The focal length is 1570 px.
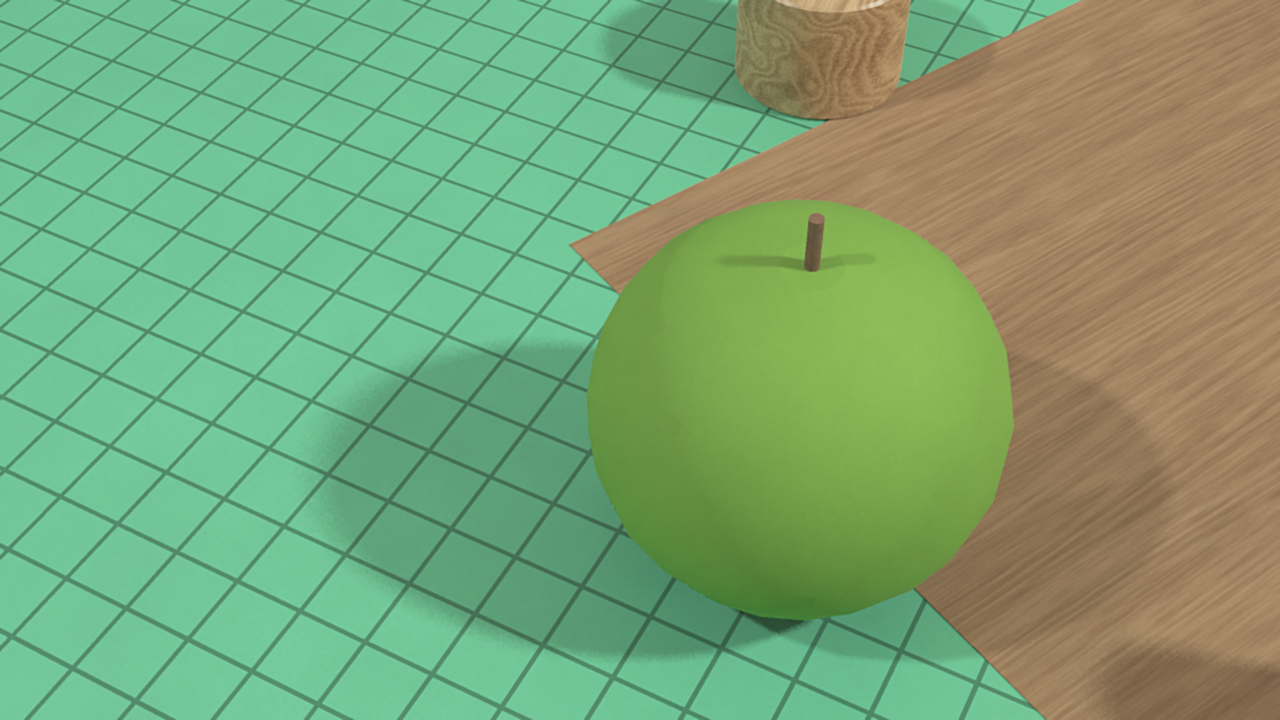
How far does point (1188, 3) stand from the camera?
16.25 inches

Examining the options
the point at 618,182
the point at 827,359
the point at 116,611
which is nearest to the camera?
the point at 827,359

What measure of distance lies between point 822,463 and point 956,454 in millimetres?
23

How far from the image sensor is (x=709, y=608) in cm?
28.4

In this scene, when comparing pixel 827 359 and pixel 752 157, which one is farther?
pixel 752 157

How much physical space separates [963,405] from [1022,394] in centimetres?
8.0

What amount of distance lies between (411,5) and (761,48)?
0.100 metres

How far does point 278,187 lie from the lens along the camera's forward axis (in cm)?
36.4

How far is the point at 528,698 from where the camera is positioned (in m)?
0.272

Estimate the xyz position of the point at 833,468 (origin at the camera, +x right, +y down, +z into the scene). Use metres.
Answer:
(0.029, 0.016, 0.237)

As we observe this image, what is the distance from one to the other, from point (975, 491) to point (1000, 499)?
0.053m

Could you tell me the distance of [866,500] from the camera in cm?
23.9

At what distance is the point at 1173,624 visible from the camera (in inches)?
11.06

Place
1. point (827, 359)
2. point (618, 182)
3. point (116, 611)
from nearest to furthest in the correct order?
point (827, 359)
point (116, 611)
point (618, 182)

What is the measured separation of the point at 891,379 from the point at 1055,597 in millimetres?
72

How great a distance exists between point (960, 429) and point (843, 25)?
145 millimetres

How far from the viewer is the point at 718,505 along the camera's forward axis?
24.2 centimetres

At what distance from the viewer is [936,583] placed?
0.287 m

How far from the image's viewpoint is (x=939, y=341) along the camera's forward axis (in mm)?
244

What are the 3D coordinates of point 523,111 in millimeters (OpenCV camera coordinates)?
(-28, -61, 383)

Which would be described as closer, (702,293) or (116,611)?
(702,293)

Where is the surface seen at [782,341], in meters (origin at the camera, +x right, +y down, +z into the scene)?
(0.022, -0.003, 0.239)

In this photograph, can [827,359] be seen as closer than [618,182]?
Yes
